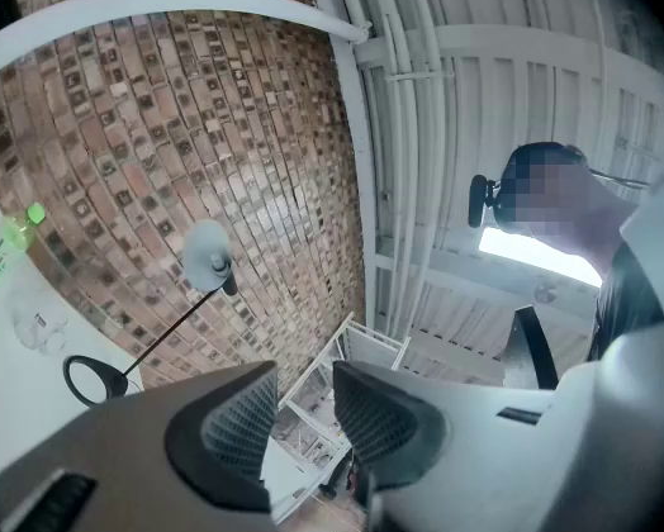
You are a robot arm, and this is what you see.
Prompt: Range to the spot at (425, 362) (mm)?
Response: 3644 mm.

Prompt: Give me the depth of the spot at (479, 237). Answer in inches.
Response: 68.4 in.

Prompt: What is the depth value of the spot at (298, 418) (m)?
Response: 1.901 m.

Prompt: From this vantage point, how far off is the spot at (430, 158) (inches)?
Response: 61.3 in.

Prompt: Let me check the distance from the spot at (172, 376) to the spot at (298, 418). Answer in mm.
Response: 1860 mm.

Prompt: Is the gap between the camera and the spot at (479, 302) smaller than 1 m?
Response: No.

